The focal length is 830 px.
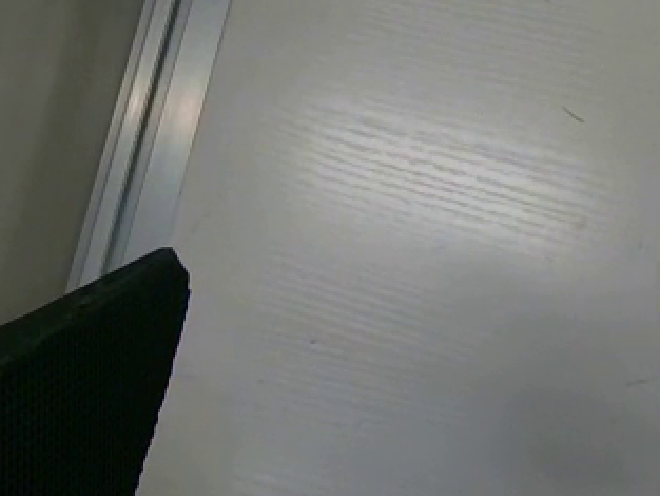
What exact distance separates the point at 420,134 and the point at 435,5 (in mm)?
63

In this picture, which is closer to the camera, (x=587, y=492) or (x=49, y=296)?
(x=587, y=492)

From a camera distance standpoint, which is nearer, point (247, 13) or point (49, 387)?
point (49, 387)

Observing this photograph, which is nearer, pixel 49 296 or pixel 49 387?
pixel 49 387

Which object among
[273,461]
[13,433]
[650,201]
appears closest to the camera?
[13,433]

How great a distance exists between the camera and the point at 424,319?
1.278 ft

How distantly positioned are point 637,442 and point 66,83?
323 millimetres

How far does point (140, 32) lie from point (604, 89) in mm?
229

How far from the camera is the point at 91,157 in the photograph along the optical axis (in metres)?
0.423

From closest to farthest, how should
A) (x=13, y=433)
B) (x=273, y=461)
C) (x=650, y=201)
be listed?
1. (x=13, y=433)
2. (x=650, y=201)
3. (x=273, y=461)

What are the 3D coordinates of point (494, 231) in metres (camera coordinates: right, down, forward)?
(0.077, -0.008, 0.384)

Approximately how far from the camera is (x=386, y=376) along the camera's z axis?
0.392 m

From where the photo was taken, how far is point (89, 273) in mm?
425

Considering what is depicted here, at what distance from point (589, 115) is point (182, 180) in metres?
0.197

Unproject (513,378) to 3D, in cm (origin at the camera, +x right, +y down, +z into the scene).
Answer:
(8.5, 6.0, 38.2)

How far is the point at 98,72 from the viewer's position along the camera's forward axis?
0.421m

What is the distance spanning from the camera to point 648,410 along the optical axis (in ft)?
1.217

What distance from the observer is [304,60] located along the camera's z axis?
1.314 feet

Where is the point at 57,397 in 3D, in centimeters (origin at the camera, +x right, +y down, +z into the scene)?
(-3.3, 1.8, 10.9)

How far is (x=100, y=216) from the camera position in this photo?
0.423 metres

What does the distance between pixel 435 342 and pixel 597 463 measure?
0.302 ft

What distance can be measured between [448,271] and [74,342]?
288mm

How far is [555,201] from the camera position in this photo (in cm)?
37.9
